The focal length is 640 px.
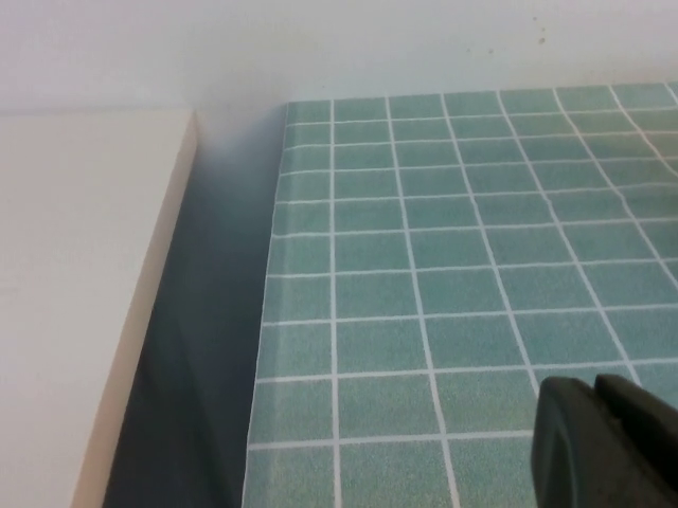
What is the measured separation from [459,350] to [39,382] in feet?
0.715

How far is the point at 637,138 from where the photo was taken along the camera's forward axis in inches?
20.05

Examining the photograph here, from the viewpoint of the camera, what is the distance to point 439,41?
55.5 cm

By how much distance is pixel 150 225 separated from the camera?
444 millimetres

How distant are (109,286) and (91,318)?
28mm

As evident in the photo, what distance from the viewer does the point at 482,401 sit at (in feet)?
1.014

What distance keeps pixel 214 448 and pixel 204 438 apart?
2.1 centimetres

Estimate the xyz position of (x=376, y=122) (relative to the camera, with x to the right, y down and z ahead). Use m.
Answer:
(0.035, -0.121, 0.549)

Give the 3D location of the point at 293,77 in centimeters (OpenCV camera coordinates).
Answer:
(-3.7, -16.5, 57.2)

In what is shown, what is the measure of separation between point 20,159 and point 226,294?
26.5cm

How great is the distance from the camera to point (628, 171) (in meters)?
0.470

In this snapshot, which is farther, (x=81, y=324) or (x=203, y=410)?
(x=203, y=410)

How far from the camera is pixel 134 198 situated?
0.474 metres

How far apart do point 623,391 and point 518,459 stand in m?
0.195

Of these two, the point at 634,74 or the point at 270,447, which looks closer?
the point at 270,447

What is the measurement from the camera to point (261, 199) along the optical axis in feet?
2.125

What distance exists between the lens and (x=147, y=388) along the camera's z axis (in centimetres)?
79.3

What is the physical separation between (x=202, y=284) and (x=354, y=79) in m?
0.286

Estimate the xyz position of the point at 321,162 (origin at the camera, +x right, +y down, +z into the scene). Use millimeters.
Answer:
(-11, -79, 499)

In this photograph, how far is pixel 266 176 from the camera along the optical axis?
0.632 m

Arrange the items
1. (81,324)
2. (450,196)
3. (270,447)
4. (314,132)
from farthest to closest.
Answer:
(314,132) > (450,196) > (81,324) > (270,447)

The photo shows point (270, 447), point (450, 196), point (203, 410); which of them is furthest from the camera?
point (203, 410)

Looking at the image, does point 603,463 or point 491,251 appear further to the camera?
point 491,251
